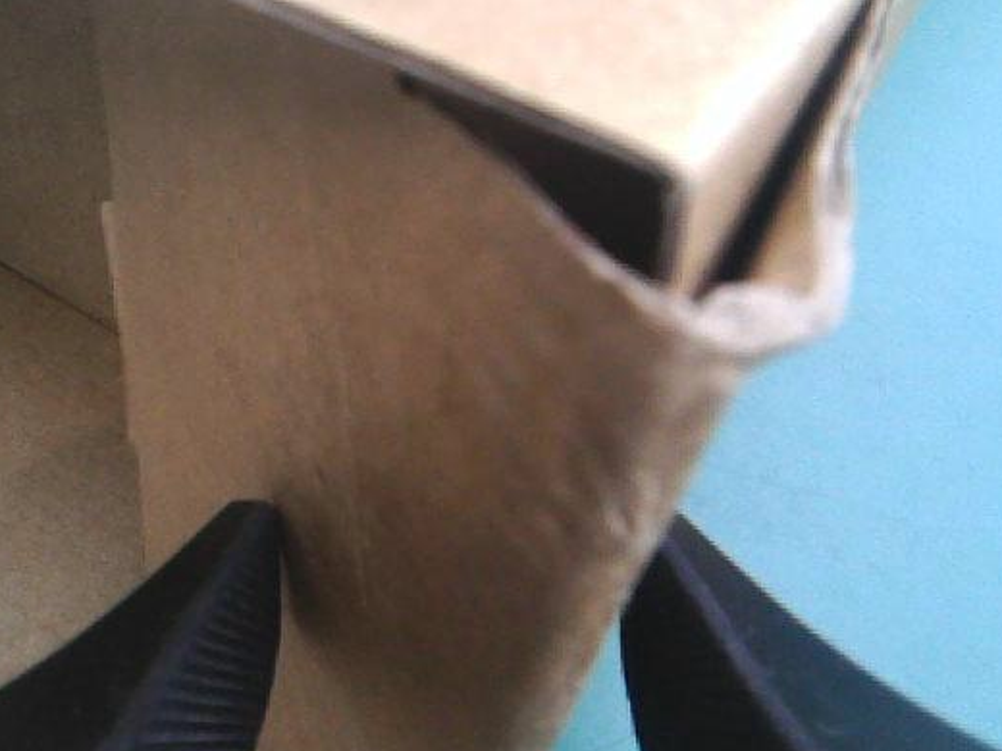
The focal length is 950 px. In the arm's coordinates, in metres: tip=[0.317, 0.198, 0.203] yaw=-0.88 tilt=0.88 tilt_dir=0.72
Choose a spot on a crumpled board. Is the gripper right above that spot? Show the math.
Crumpled board: pixel (444, 480)
Going straight down, the gripper lands at: (451, 571)
Offset right in the picture ≈ 0.000 m
Offset up in the picture ≈ 0.000 m
Picture right, in the arm's axes = (cos(yaw), sin(yaw)) = (cos(-0.88), sin(-0.88)) = (0.637, -0.771)
Picture up, in the arm's axes = (-sin(yaw), cos(yaw)) = (0.771, 0.637)
Move = offset right · picture right + offset up · picture up = 0.000 · (0.637, -0.771) + 0.000 · (0.771, 0.637) = (0.000, 0.000) m
Target = tip + move = (0.317, 0.198) + (0.000, 0.000) = (0.317, 0.198) m
Length of the move = √(0.000² + 0.000²) = 0.000 m
Lined up (within 0.02 m)? 0.000 < 0.02, so yes
